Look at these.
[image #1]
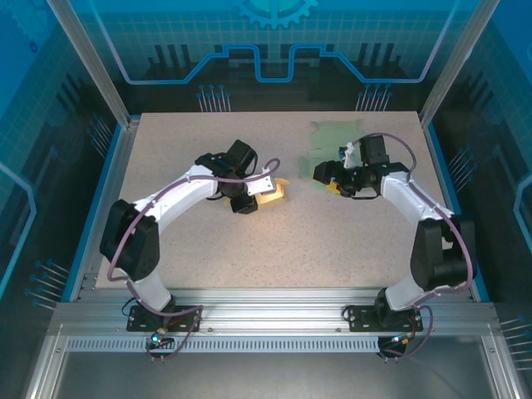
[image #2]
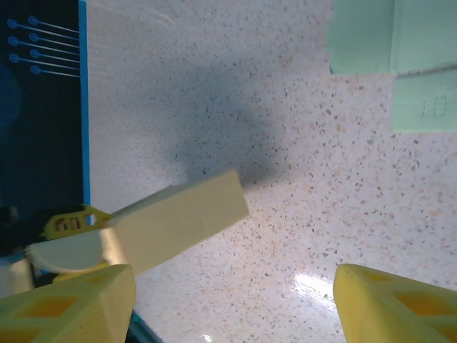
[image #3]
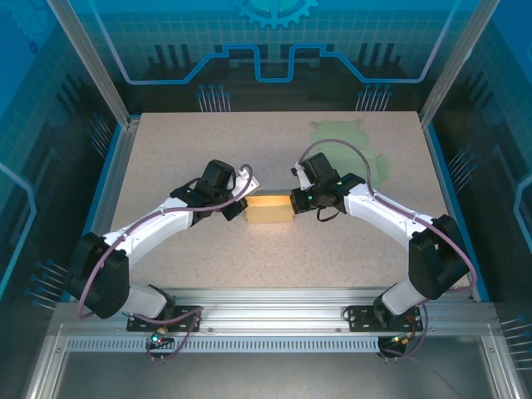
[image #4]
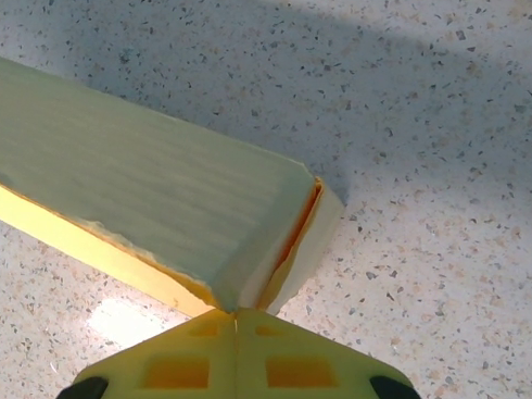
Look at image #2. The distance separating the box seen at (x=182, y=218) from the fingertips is 4.1 in.
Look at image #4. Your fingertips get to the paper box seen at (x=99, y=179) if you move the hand 1.4 in left, 0.9 in up and 1.1 in forward.
